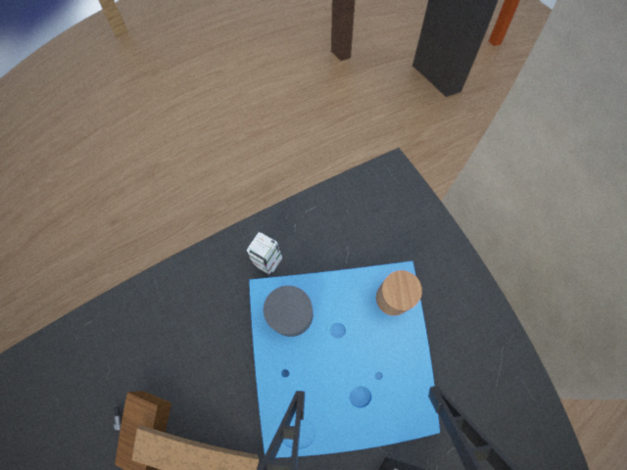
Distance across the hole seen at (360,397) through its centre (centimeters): 2.4
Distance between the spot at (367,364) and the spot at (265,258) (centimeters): 15.8
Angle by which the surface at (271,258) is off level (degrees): 89
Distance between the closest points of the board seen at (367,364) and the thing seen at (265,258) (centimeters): 0.7
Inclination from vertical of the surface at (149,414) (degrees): 89
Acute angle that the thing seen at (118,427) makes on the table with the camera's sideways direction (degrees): 82
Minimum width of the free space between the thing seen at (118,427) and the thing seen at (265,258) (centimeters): 25.8
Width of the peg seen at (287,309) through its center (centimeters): 5.0
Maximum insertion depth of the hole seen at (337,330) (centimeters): 0.7
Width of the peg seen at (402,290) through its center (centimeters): 4.2
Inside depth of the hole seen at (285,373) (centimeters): 1.3
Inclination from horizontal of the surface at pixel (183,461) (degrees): 18
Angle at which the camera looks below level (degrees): 67
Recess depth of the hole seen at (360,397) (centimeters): 1.0
